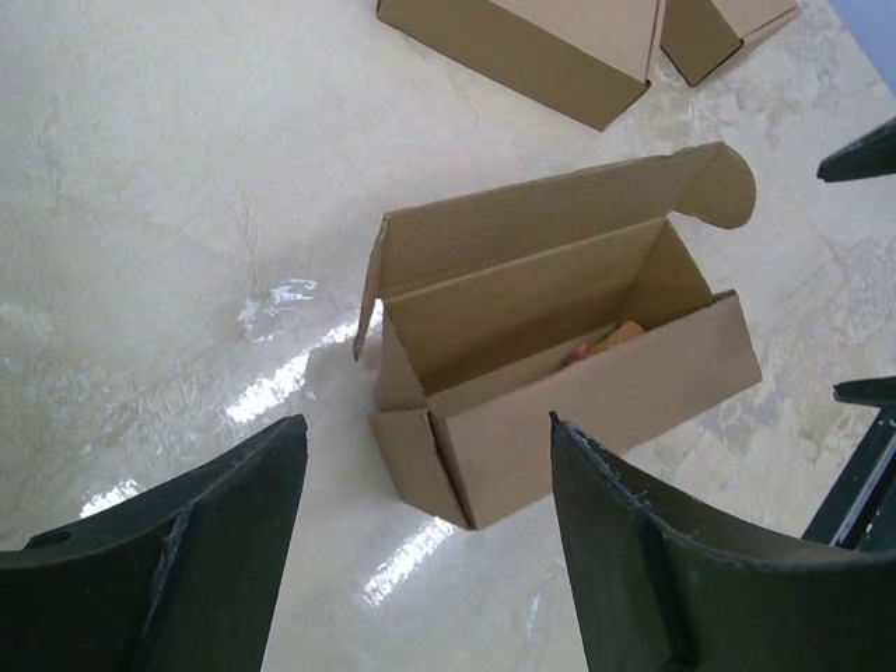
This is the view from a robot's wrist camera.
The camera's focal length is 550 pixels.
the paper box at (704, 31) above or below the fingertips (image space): Above
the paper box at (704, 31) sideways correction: Right: 200mm
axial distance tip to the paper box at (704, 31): 369mm
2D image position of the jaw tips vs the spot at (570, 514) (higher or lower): Higher
